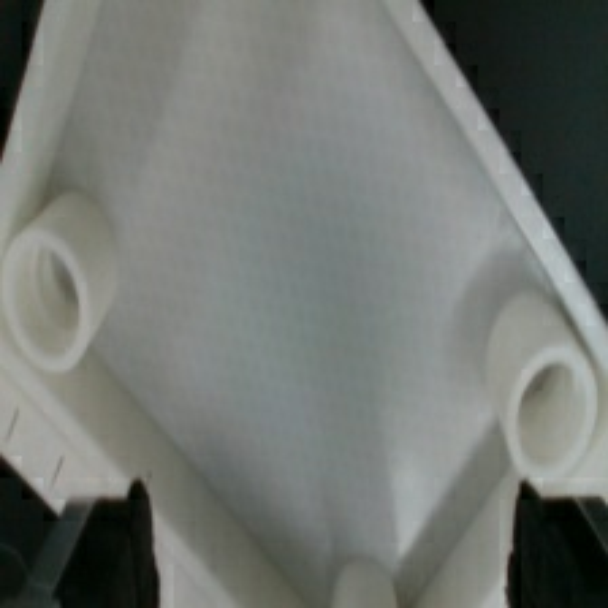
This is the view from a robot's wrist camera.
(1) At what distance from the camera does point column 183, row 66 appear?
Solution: 16 cm
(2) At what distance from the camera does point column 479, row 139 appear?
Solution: 14 cm
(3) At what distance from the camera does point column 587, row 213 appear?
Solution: 17 cm
